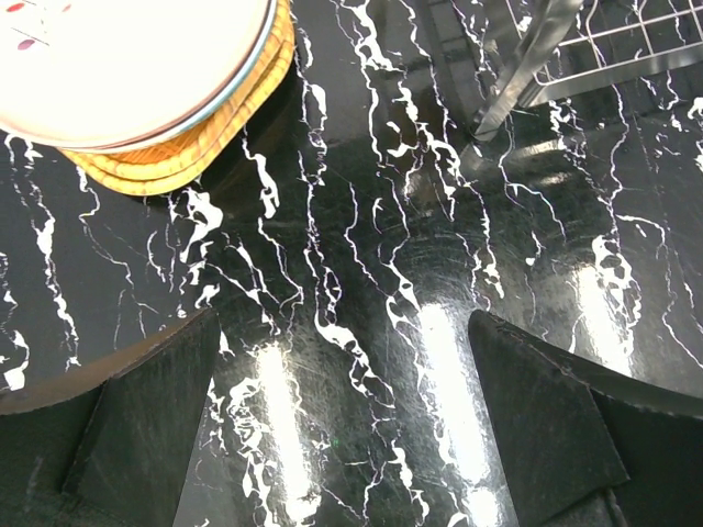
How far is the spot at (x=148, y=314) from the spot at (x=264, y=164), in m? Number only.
0.146
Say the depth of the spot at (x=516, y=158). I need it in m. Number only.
0.337
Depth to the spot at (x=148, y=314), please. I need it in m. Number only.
0.325
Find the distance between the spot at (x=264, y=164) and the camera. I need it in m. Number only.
0.338
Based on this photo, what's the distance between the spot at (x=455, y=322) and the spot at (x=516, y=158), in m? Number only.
0.138
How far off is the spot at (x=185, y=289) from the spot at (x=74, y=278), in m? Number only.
0.088
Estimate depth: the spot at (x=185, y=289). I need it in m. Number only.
0.327
